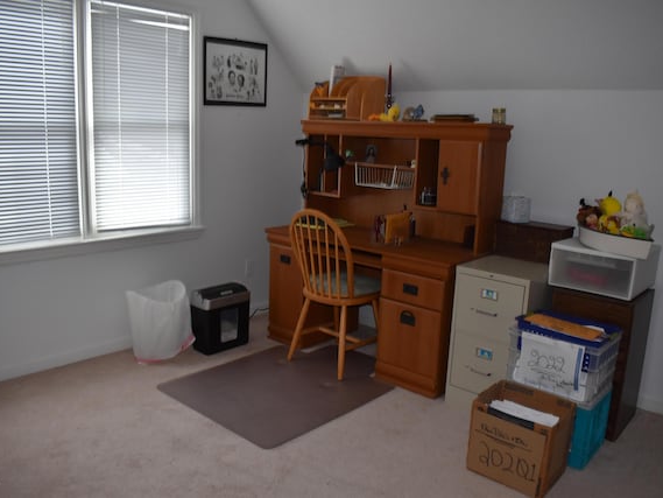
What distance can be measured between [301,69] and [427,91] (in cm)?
98

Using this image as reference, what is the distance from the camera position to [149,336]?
11.6ft

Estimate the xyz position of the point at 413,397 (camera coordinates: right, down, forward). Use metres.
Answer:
(0.42, 0.77, 3.30)

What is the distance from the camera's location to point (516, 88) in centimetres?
349

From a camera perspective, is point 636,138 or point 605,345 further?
point 636,138

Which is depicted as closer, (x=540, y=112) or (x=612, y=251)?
(x=612, y=251)

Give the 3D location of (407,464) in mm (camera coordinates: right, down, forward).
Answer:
(318, 905, 2666)

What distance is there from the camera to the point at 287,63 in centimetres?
440

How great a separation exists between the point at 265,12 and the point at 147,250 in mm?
1689

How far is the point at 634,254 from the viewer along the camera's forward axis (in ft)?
9.06

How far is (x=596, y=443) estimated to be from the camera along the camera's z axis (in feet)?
9.23

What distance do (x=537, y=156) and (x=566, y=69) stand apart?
0.49 metres

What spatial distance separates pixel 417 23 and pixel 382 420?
208cm

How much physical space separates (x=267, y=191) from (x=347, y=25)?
4.26ft

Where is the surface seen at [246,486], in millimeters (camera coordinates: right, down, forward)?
(-329, 920, 2456)

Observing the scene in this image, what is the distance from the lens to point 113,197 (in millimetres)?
3635

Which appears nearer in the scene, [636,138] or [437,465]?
[437,465]

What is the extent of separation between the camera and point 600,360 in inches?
105

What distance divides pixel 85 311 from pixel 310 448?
63.5 inches

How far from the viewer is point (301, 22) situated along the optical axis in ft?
12.9

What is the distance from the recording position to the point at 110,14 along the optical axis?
3.43 m
